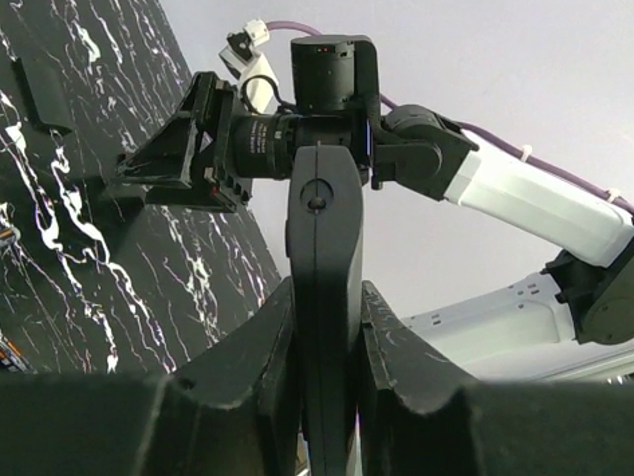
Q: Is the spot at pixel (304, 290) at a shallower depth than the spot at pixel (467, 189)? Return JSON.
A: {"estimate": true}
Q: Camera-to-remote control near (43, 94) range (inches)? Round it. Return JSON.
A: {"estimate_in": 16}
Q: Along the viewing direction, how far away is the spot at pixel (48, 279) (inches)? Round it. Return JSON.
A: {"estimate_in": 14}
